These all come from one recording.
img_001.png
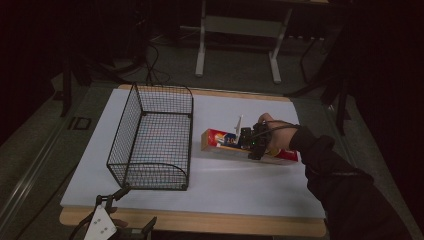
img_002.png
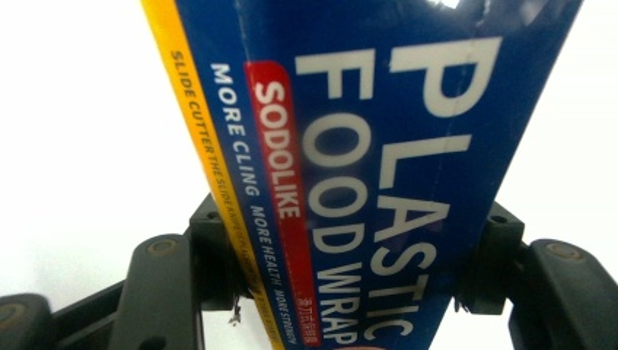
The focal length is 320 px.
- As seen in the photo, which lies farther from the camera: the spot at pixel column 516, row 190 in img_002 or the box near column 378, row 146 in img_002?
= spot at pixel column 516, row 190 in img_002
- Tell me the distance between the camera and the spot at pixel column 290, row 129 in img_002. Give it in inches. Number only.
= 2.1
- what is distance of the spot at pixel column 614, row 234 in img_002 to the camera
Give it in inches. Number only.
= 9.8
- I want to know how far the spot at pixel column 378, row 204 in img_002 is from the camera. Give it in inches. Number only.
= 2.5
